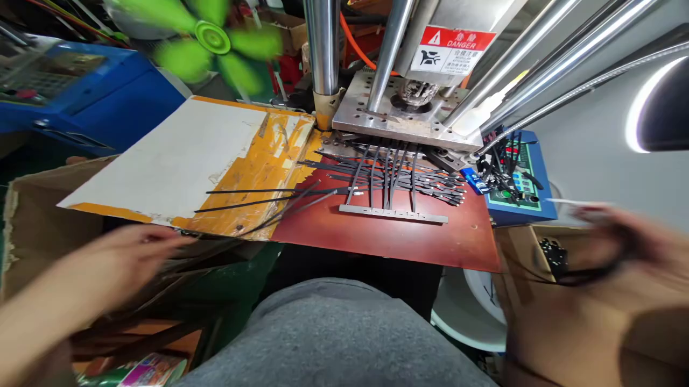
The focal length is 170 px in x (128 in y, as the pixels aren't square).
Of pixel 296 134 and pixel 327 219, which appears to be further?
pixel 296 134

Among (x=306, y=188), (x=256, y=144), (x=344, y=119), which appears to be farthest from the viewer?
(x=256, y=144)

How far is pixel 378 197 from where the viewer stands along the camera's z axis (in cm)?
34.9

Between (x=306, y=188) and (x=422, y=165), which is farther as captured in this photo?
(x=422, y=165)

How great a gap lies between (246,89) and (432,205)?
96.4cm

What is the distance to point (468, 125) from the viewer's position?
0.294 m

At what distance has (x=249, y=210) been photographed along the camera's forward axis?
30.7cm

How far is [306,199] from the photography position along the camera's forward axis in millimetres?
328

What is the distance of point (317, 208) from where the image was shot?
1.070 ft

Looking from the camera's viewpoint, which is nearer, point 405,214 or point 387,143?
point 405,214

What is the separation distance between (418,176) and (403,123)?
5.96 inches

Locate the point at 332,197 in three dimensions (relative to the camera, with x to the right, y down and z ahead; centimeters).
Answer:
(-3.7, 1.8, 33.7)

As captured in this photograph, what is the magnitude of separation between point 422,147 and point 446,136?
4.17 inches

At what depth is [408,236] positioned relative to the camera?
12.37 inches

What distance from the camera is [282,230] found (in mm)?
302

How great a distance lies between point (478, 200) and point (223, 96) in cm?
181.1

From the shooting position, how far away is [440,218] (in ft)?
1.056

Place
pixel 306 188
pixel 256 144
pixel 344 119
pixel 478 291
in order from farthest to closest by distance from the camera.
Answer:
pixel 478 291 > pixel 256 144 > pixel 306 188 > pixel 344 119

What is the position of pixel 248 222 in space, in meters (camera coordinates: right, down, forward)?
(-0.180, 0.073, 0.294)

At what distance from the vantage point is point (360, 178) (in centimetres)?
36.6

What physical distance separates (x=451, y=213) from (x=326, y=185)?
275mm

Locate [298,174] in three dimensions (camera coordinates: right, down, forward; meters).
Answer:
(-0.114, -0.047, 0.360)

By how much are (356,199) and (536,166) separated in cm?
61.4
